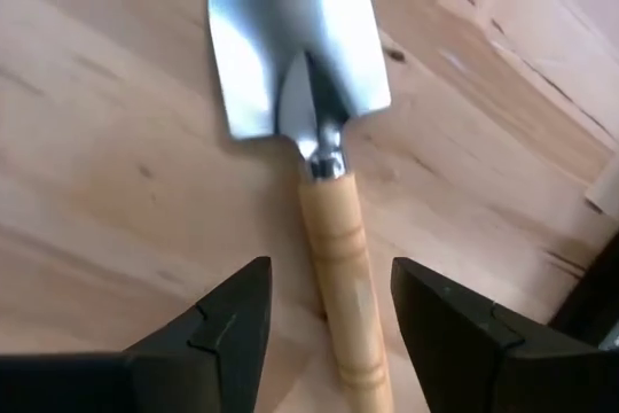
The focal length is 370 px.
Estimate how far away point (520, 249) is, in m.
0.15
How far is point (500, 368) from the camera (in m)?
0.06
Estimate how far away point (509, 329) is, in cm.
6.4
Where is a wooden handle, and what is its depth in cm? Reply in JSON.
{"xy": [330, 200], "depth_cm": 11.9}
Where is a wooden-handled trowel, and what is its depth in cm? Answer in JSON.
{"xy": [297, 46], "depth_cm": 10.8}
